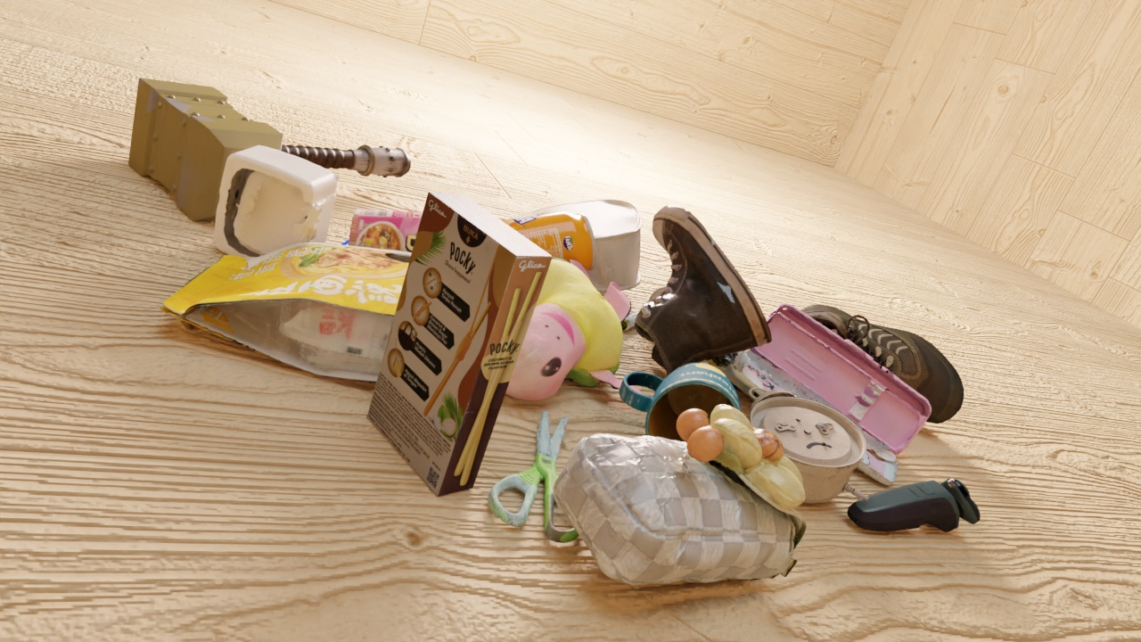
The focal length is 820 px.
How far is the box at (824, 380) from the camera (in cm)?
88.8
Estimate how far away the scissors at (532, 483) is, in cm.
64.1
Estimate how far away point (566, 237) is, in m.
1.014
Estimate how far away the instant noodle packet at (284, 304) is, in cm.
71.4
